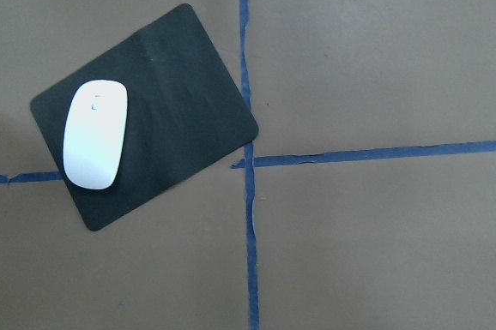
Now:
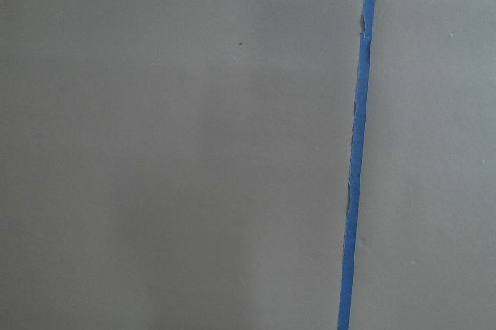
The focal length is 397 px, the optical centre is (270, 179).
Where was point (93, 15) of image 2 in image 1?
[415, 195]
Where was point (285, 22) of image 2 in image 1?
out of view
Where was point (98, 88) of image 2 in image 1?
[430, 265]
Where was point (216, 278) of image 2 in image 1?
out of view
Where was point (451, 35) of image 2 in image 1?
out of view
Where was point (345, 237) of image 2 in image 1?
out of view
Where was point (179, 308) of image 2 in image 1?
out of view
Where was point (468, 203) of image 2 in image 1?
out of view
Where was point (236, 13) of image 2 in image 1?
out of view
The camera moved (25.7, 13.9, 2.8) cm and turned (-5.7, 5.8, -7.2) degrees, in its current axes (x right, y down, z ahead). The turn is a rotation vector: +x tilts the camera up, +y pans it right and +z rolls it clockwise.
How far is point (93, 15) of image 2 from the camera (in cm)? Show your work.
Same point in image 1: (415, 195)
Lens distortion: small
Corrected for the turn = (415, 195) rotated by (5.7, -5.8, 7.2) degrees = (370, 171)
Disparity in x = 370 - 93 = 277 px
Pixels from centre = 370 - 270 = 100 px
Depth = (focal length * move right - pixels from centre * move ahead) / disparity = (397 * 25.7 - 100 * 2.8) / 277 = (10202.9 - 280) / 277 = 9922.9 / 277 = 35.8 cm
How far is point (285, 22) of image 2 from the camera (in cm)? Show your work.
Same point in image 1: out of view, so can't triangulate
Depth ~ 34.9 cm
